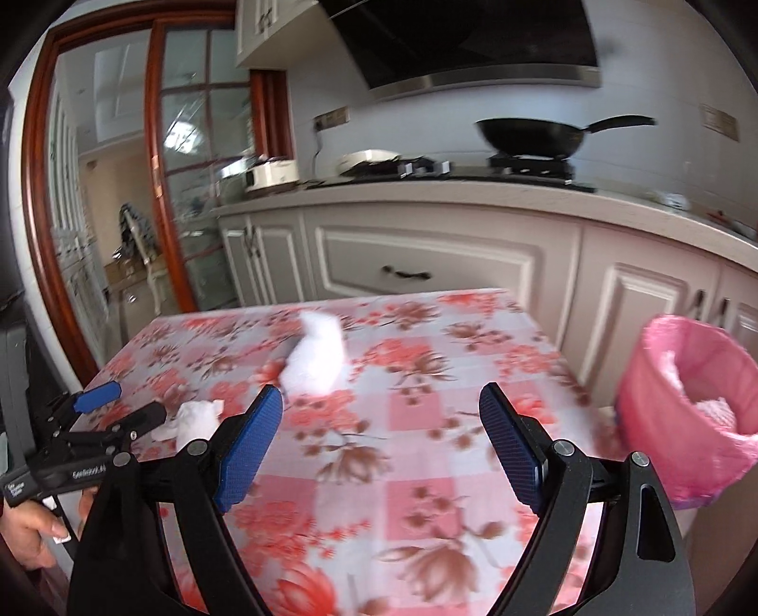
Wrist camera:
**Question:** Up or down in the image: which way must the black wok move to reach the small tissue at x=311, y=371?
**Answer:** Down

**Question:** Tell me whether the black wok has to head closer to the camera or farther from the camera to reach the small tissue.
**Answer:** Closer

**Question:** From the camera's view, to reach the black wok, which way must the small tissue travel horizontally?
**Answer:** Right

**Question:** Does the small tissue measure wider than 9 centimetres? (Y/N)
**Answer:** N

